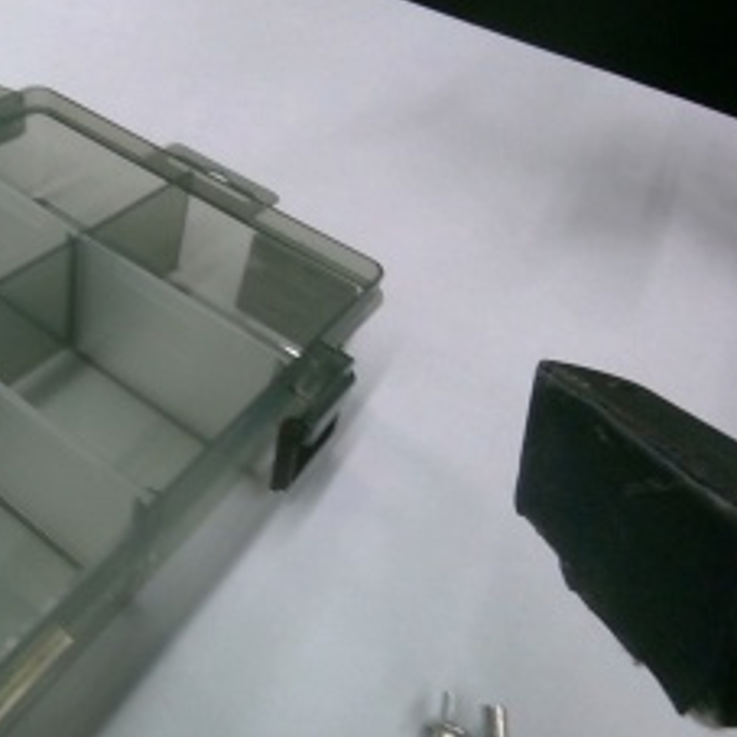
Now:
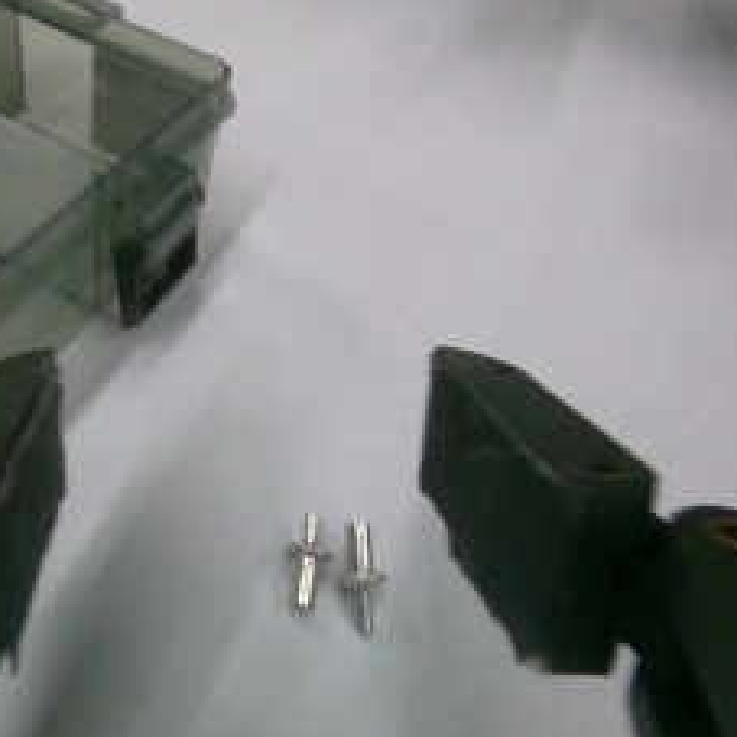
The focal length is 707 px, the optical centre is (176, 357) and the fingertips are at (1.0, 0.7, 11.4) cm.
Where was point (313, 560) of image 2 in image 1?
out of view
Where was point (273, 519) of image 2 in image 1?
[409, 692]
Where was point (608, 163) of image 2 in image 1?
[699, 358]
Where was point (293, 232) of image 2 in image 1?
[414, 404]
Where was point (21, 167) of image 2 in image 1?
[202, 343]
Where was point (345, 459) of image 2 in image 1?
[475, 637]
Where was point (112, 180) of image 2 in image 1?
[291, 370]
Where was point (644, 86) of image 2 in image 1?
[727, 283]
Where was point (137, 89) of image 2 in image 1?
[290, 270]
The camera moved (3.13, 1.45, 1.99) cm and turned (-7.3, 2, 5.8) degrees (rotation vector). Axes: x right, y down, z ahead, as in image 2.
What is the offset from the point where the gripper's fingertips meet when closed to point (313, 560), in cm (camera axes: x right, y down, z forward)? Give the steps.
Match in image 1: out of view, so can't triangulate
Depth ≈ 13.1 cm
Right of the camera = (x − centre x) × depth ÷ focal length = (313 − 176) × 13.1 ÷ 707 = 2.5 cm
Down from the camera = (y − centre y) × depth ÷ focal length = (560 − 357) × 13.1 ÷ 707 = 3.8 cm
Offset = (right, down, depth) − fingertips = (2.5, 3.8, 13.1) − (1.0, 0.7, 11.4) = (1.5, 3.1, 1.7) cm
Between the fingers? no
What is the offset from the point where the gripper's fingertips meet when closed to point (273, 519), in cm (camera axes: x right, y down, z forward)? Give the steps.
Match in image 1: (409, 692)
Lens distortion: small
Corrected for the turn = (409, 692) rotated by (7.3, -2, -5.8) degrees = (398, 563)
Shift in x = 398 − 273 = 125 px
Pixels from centre = 398 − 176 = 222 px
Depth = (focal length × move right − pixels from centre × move ahead) ÷ shift = (707 × 3.13 − 222 × 1.99) ÷ 125 = (2212.91 − 441.78) ÷ 125 = 1771.13 ÷ 125 = 14.2 cm
Right of the camera = (x − centre x) × depth ÷ focal length = (273 − 176) × 14.2 ÷ 707 = 1.9 cm
Down from the camera = (y − centre y) × depth ÷ focal length = (519 − 357) × 14.2 ÷ 707 = 3.3 cm
Offset = (right, down, depth) − fingertips = (1.9, 3.3, 14.2) − (1.0, 0.7, 11.4) = (0.9, 2.6, 2.8) cm
Between the fingers? no
